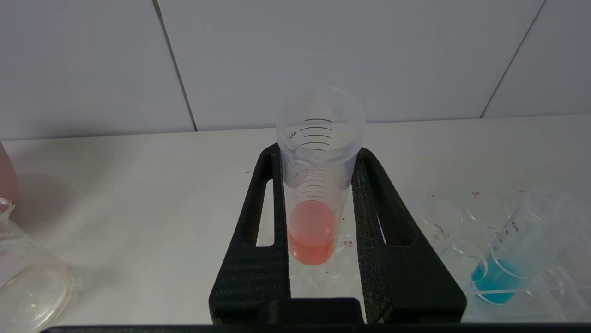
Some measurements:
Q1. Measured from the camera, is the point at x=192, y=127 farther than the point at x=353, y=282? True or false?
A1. true

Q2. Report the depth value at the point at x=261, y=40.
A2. about 32.8 centimeters

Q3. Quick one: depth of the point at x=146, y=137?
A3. about 40.6 centimeters

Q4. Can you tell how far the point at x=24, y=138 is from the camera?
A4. about 40.8 centimeters

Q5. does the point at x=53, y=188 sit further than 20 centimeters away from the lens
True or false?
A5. true

